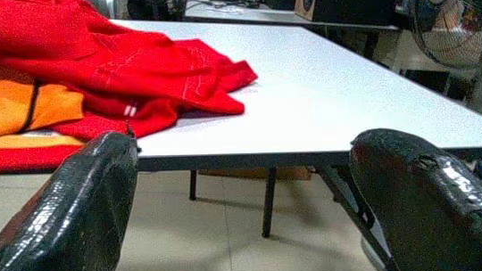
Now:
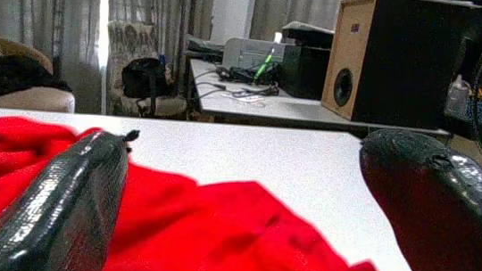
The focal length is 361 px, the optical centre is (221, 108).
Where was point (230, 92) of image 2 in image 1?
[214, 5]
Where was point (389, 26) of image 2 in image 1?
out of view
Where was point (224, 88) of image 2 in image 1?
[210, 4]
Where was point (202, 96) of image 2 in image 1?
[187, 8]
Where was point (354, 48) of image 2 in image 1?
out of view
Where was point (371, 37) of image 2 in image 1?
out of view
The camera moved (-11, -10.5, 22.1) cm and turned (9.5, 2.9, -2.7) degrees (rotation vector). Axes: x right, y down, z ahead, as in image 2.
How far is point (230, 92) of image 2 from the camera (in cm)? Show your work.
Match in image 1: (214, 5)
Lens distortion: small
Without the rotation = (214, 5) rotated by (-9.5, -2.9, 2.7) degrees = (200, 67)
Parallax in x = 200 − 230 = -30 px
Pixels from centre = 200 − 221 = -21 px
Depth = (focal length × move right − pixels from centre × move ahead) / parallax = (361 × (-11) − (-21) × 22.1) / (-30) = (-3971 − (-464.1)) / (-30) = -3506.9 / (-30) = 116.9 cm
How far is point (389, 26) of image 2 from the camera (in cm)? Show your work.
Match in image 1: out of view, so can't triangulate
Depth by eye ≈ 92.5 cm
